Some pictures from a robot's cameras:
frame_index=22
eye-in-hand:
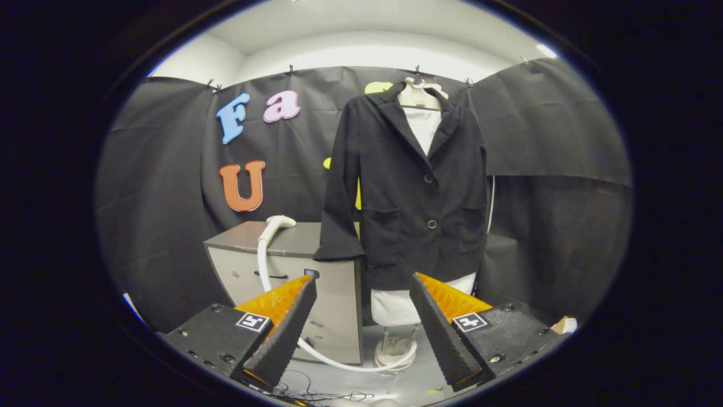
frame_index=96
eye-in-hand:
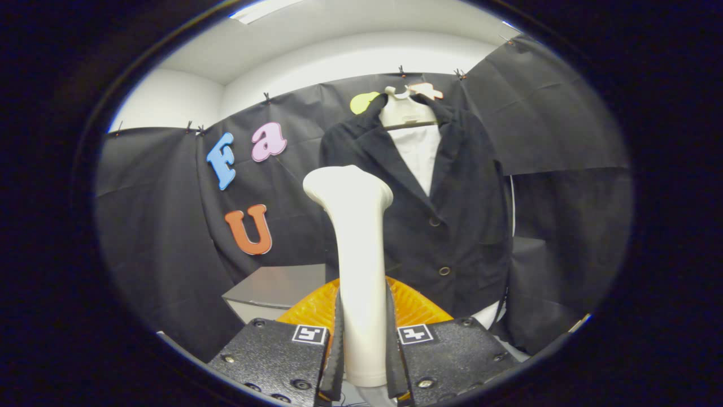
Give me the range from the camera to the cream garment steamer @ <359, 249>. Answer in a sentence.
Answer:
Seen from the camera, the cream garment steamer @ <359, 249> lies at a depth of 11 cm.
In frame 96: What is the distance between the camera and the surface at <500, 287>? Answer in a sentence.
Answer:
The estimated depth of the surface at <500, 287> from the camera is 31 cm.
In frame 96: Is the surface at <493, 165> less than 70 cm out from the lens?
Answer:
Yep
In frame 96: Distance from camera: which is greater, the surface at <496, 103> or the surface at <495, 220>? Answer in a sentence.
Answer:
Between the surface at <496, 103> and the surface at <495, 220>, the greater distance from the camera belongs to the surface at <496, 103>.
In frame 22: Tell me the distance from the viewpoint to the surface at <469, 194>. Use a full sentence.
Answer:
The camera's distance to the surface at <469, 194> comes out to 44 cm.
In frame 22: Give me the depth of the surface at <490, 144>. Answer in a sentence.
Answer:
Judging by eye, the surface at <490, 144> is 81 cm from the camera.
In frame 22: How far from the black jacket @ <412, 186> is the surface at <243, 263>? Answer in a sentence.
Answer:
The distance from the surface at <243, 263> to the black jacket @ <412, 186> is 53 cm.
